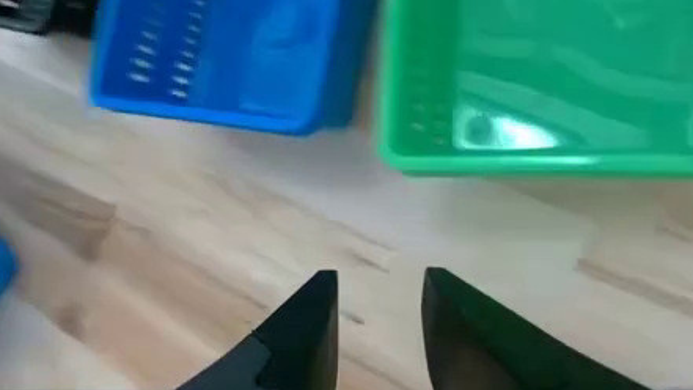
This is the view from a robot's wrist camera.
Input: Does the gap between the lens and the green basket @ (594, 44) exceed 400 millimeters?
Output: no
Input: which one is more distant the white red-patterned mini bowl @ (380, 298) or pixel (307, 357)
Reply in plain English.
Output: I don't see any white red-patterned mini bowl in this image.
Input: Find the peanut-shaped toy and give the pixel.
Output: I can't see the peanut-shaped toy here.
